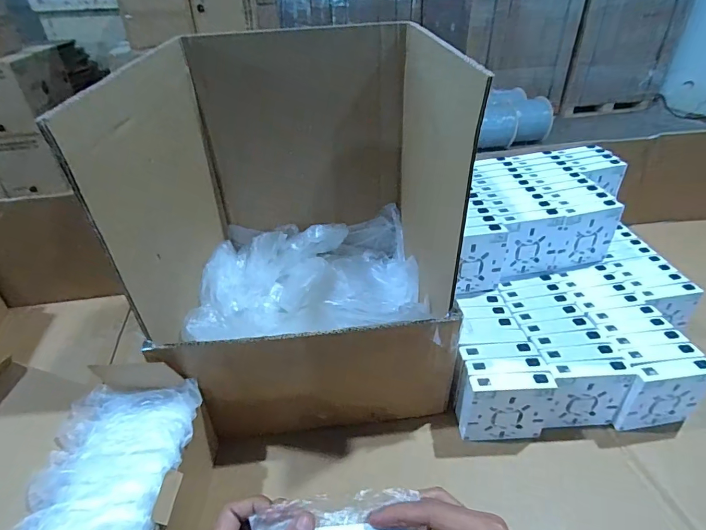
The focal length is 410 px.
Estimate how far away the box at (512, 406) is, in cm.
44.2
